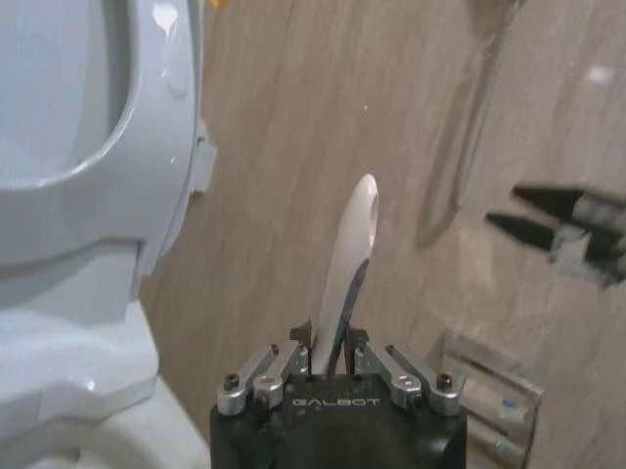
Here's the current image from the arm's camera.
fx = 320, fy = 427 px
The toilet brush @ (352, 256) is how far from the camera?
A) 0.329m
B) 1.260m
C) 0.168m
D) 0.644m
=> C) 0.168m
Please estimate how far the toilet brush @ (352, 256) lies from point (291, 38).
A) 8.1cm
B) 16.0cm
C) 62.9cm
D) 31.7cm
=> C) 62.9cm
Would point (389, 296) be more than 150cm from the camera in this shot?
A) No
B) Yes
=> A) No
